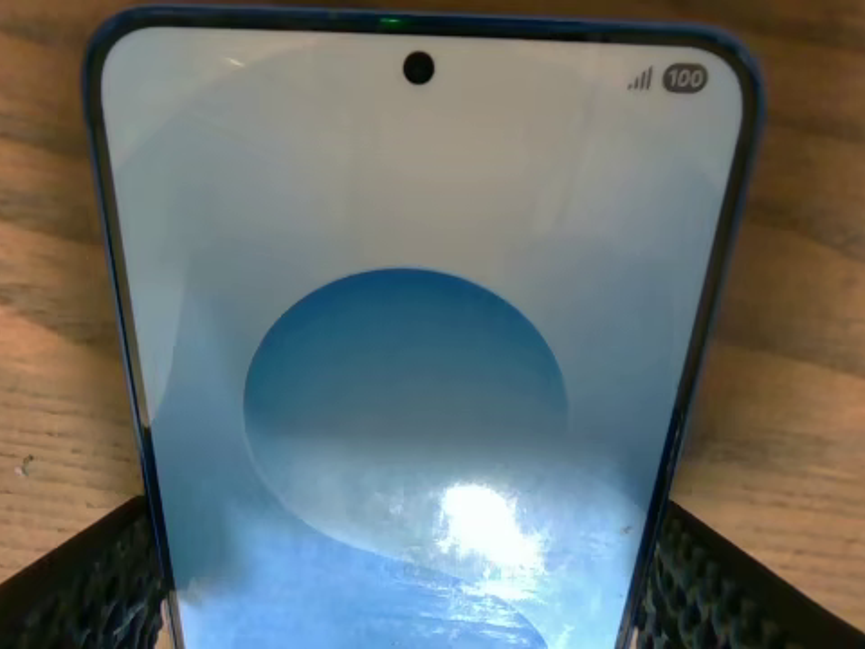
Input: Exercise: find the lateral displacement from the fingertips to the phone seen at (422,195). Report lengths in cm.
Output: right by 0.3 cm
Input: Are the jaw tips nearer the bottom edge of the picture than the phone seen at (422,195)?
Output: yes
